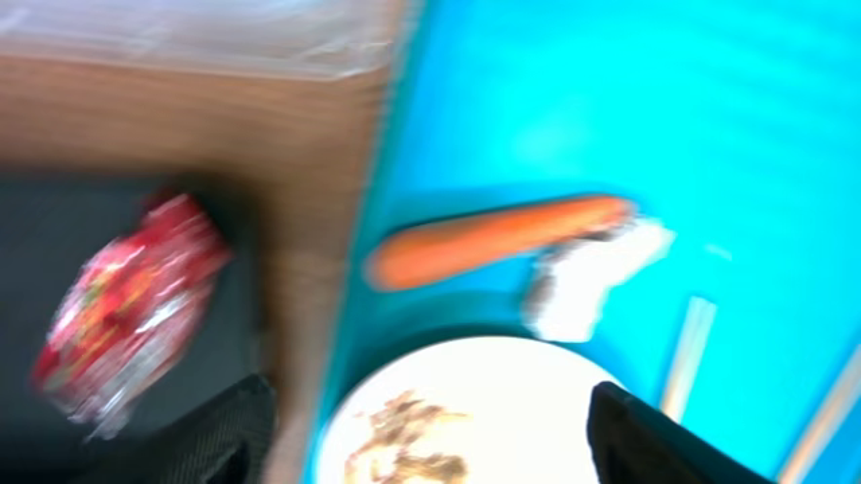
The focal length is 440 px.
### Does the extended centerline of the gripper come within 4 cm of the small white scrap near (587, 266)? Format: JSON
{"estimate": false}

### Operator check: the shiny red wrapper near (127, 320) left or right of TCP? Format: JSON
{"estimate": "left"}

### Estimate the left/right move needed to align the gripper with the carrot near (437, 249). (in cm) Format: JSON Positive means right.
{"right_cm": 0.3}

### Give me the fingertip distance to the white plate near (513, 381). (in cm) Format: JSON
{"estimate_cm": 15.4}

### Project the fingertip-to-shiny red wrapper near (127, 320) vector onto the approach axis: how long is it, in cm? Format: JSON
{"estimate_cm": 10.5}

